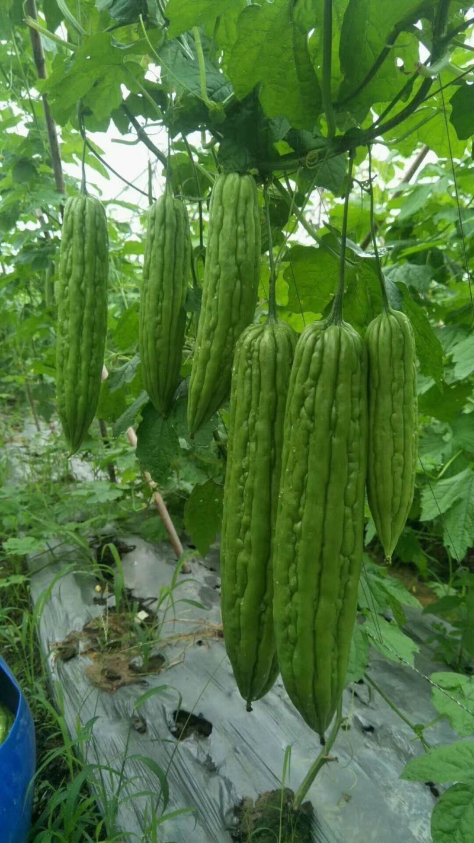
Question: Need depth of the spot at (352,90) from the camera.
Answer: About 51.3 cm.

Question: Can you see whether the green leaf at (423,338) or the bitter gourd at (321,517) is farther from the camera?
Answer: The green leaf.

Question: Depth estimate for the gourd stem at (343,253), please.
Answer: About 50.7 cm.

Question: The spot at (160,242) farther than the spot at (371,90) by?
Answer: About 11.8 cm.

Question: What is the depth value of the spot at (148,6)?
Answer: About 62.7 cm.

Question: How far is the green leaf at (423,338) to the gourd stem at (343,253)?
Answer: About 19.8 cm.

